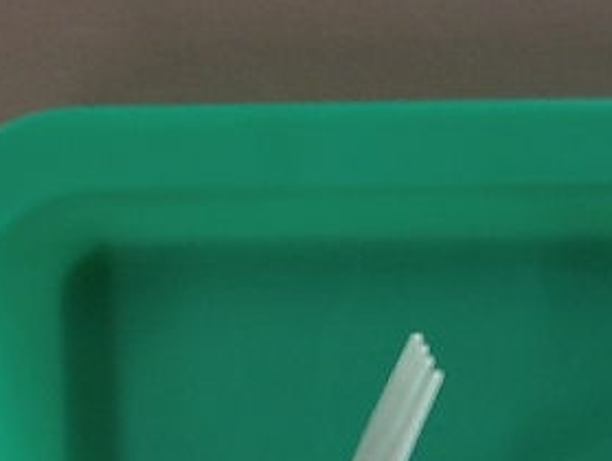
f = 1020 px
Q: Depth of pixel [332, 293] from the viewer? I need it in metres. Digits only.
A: 0.202
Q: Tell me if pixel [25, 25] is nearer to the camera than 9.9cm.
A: No.
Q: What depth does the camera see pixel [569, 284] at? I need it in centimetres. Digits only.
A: 20.3
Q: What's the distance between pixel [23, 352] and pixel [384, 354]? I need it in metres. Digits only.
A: 0.070
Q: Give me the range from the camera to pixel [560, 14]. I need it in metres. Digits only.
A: 0.205
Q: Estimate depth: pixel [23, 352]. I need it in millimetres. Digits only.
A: 192
